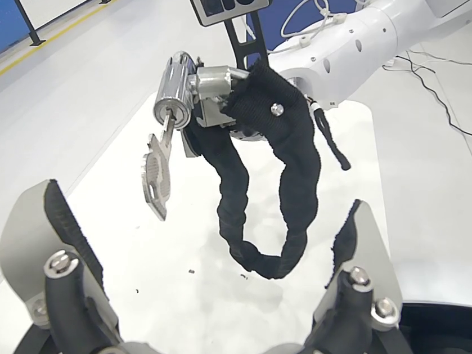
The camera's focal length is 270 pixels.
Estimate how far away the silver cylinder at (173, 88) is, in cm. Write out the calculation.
True size ≈ 1.6 cm
Opposite edges: (160, 85), (191, 93)
Size in pixels = √((191 − 160)² + (93 − 85)²) = 32 px
Distance from the camera = focal length × true size ÷ size in pixels = 270 × 1.6 ÷ 32 = 13.5 cm
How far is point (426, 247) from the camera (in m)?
1.048
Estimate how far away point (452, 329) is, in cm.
57.7
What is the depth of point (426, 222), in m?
1.115
